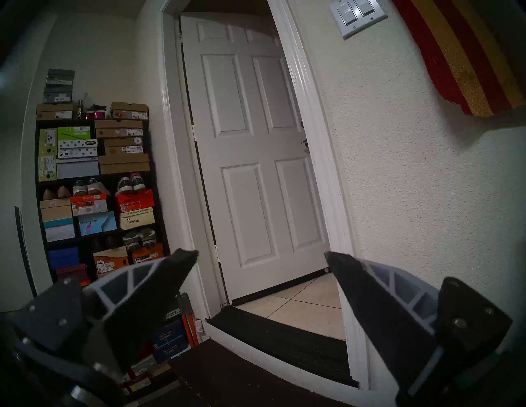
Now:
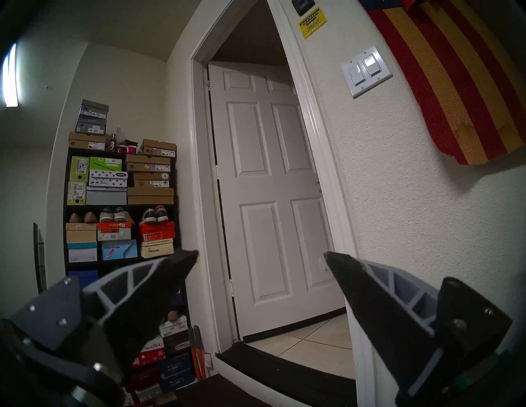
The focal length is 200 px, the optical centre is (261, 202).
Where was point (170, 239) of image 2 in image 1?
[150, 208]
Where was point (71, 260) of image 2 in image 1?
[49, 239]
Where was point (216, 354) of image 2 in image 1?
[206, 320]
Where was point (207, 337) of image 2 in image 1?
[196, 303]
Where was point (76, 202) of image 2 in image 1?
[48, 177]
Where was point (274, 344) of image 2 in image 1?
[262, 306]
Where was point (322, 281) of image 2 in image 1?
[308, 242]
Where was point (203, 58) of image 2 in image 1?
[175, 10]
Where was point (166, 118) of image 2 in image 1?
[136, 78]
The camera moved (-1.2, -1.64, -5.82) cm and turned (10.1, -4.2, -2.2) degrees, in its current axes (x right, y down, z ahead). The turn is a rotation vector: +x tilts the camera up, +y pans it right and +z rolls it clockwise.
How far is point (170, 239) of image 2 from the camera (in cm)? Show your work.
In image 1: (150, 208)
Lens distortion: small
Corrected for the turn = (150, 208) rotated by (-10.1, 4.2, 2.2) degrees = (166, 239)
Disparity in x = 166 − 170 = -4 px, too small to triangulate
Depth by eye ≈ 133.9 cm
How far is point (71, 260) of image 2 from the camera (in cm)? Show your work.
In image 1: (49, 239)
Lens distortion: too large to triangulate
Depth by eye ≈ 94.7 cm
